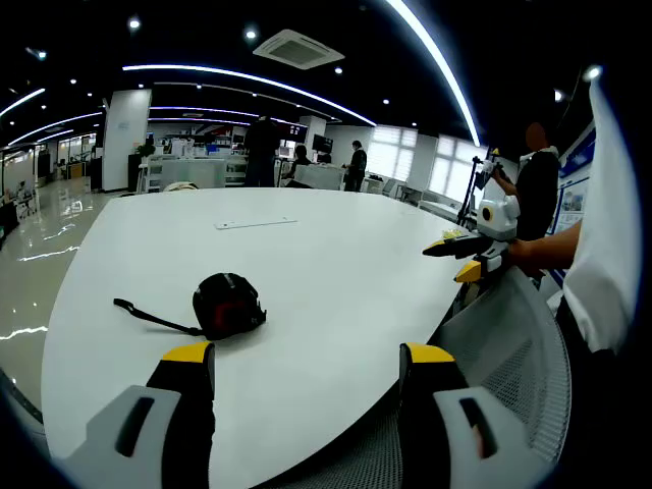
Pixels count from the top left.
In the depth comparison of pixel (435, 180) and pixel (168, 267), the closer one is pixel (168, 267).
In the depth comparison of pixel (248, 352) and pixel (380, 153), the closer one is pixel (248, 352).
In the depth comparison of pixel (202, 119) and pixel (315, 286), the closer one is pixel (315, 286).
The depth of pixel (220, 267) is 413mm.
